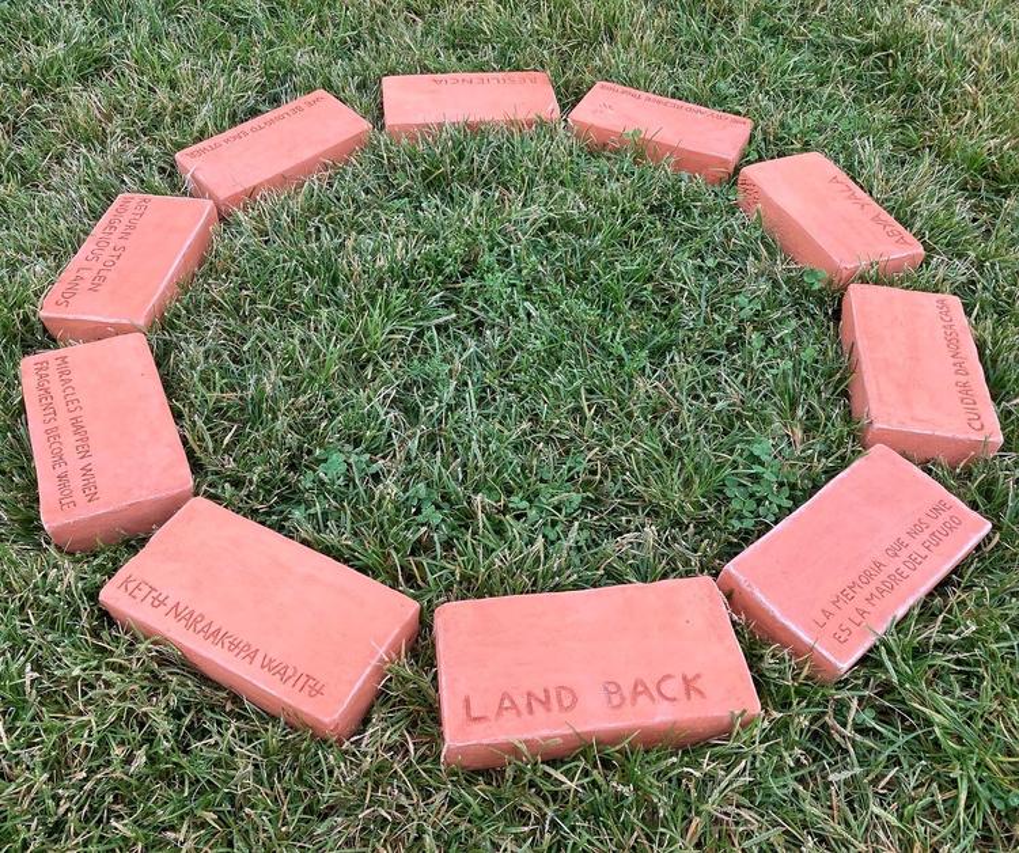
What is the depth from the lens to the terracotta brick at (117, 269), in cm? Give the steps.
Edge pixels: (183, 197), (76, 342)
Physical span across the line of sight ~ 16.5 cm
Span in the image = sqrt((183 - 76)**2 + (342 - 197)**2) = 180 px
Focal length ~ 990 px
Depth = focal length * physical span / span in the image = 990 * 16.5 / 180 = 90.8 cm
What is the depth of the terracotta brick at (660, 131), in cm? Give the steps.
Edge pixels: (579, 102), (742, 154)
Physical span across the line of sight ~ 18.4 cm
Span in the image = sqrt((742 - 579)**2 + (154 - 102)**2) = 171 px
Depth = focal length * physical span / span in the image = 990 * 18.4 / 171 = 106.5 cm
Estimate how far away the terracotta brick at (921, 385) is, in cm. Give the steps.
Edge pixels: (921, 291), (921, 462)
Physical span across the line of sight ~ 14.4 cm
Span in the image = 462 - 291 = 171 px
Depth = focal length * physical span / span in the image = 990 * 14.4 / 171 = 83.4 cm
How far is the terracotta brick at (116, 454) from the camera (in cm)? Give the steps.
Edge pixels: (74, 344), (121, 540)
Physical span across the line of sight ~ 15.7 cm
Span in the image = sqrt((121 - 74)**2 + (540 - 344)**2) = 202 px
Depth = focal length * physical span / span in the image = 990 * 15.7 / 202 = 76.9 cm
